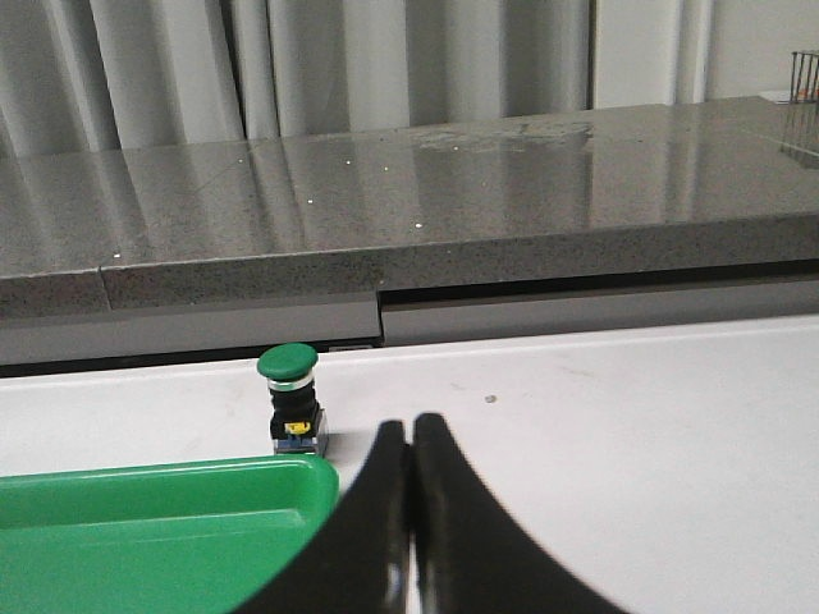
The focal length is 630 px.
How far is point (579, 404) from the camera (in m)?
0.457
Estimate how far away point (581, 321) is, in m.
0.556
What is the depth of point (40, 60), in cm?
109.7
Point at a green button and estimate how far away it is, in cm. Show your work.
Location: (286, 363)
Edges: (259, 362), (316, 362)
Size in the image = 316 − 259 = 57 px
Physical size ≈ 3.6 cm
Distance from the camera = focal length × physical size ÷ size in the image = 630 × 3.6 ÷ 57 = 39.8 cm
